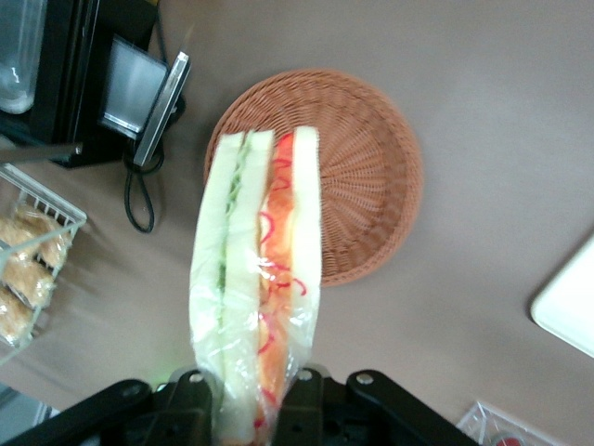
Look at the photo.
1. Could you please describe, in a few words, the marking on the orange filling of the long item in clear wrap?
Red squiggly lines
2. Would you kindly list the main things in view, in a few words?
Wrapped sandwich, wicker basket, wire basket of packaged food, black cable, gripper
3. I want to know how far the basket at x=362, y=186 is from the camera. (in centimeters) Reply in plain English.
Roughly 51.0 centimetres.
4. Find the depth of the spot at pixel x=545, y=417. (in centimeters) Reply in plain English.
Roughly 58.9 centimetres.
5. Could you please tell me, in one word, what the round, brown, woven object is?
Basket
